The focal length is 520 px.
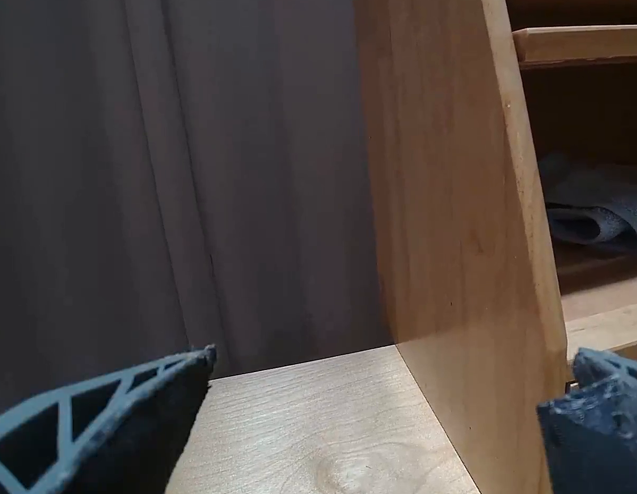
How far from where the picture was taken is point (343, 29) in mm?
999

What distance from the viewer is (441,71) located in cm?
32.3

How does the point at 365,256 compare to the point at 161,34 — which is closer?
the point at 161,34

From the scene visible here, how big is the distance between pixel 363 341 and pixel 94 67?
0.802 metres

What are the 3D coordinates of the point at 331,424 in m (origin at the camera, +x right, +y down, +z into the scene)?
(0.011, 0.170, 0.495)

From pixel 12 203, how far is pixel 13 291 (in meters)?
0.183

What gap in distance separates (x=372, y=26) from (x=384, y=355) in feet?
1.173

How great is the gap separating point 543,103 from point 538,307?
434mm

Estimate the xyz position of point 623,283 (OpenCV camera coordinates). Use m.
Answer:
(0.209, 0.027, 0.326)

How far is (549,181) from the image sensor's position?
43.5 cm

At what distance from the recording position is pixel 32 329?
43.59 inches

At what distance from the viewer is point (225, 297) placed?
1131 millimetres

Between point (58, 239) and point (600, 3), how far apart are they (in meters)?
1.047

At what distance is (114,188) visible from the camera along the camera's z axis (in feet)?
3.399

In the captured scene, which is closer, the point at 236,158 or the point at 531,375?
the point at 531,375

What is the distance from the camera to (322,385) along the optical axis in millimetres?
557

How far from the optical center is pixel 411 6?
0.356 metres

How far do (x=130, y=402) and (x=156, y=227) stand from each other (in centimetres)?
102.8

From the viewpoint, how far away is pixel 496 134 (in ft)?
0.850

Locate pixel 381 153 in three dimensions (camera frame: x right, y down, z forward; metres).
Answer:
(0.062, -0.096, 0.520)

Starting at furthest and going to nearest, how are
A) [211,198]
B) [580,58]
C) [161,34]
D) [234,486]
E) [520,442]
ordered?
1. [211,198]
2. [161,34]
3. [234,486]
4. [520,442]
5. [580,58]

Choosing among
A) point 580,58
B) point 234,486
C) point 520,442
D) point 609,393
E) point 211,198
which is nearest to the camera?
point 609,393

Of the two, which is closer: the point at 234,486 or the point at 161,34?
the point at 234,486
